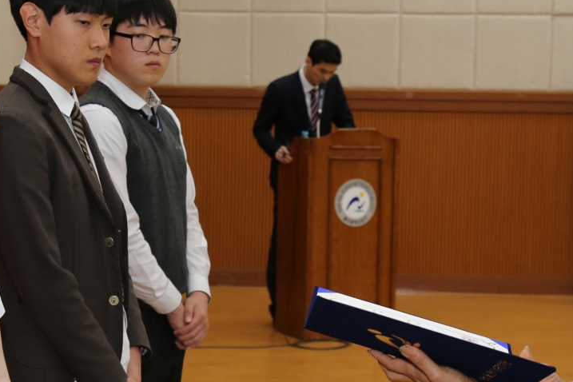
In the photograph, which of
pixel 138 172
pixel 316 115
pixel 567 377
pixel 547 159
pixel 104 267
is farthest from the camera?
pixel 547 159

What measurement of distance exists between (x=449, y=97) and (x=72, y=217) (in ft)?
18.0

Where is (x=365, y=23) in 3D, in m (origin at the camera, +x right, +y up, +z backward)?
(0.54, 1.14, -7.25)

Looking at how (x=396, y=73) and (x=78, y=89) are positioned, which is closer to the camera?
(x=78, y=89)

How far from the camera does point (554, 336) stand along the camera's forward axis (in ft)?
19.4

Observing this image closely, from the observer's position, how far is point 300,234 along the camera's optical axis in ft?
18.8

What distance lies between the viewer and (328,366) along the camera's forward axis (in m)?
5.18

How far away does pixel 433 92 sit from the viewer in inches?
285

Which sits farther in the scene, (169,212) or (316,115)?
(316,115)

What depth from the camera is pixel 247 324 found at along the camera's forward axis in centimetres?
611

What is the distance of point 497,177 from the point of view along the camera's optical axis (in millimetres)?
7274

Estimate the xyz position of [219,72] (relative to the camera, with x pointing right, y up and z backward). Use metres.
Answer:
(-0.47, 0.82, -7.34)

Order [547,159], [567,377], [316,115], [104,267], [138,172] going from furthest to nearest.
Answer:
[547,159]
[316,115]
[567,377]
[138,172]
[104,267]

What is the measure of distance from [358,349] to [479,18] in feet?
8.99

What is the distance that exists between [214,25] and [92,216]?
5379 millimetres

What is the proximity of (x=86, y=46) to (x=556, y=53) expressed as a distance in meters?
5.54

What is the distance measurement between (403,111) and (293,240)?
1840 millimetres

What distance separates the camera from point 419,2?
7.23 metres

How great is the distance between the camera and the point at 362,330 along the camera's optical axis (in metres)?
1.57

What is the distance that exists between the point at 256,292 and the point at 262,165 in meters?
0.89

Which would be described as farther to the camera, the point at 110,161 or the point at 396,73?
the point at 396,73

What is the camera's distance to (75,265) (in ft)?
6.69

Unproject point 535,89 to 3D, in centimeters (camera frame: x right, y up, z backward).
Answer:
(169, 69, -720)
